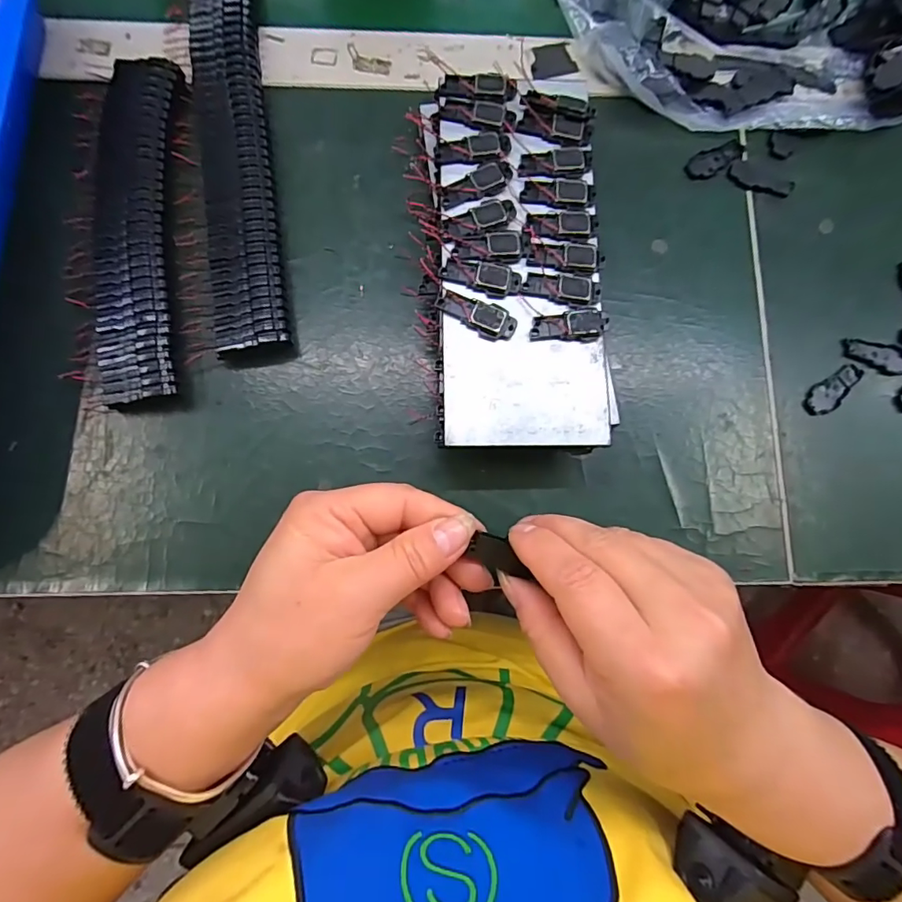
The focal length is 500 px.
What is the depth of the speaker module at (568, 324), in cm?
24.2
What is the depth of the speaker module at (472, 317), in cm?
24.1
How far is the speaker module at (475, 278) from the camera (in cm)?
24.4
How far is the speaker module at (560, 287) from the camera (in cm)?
24.3
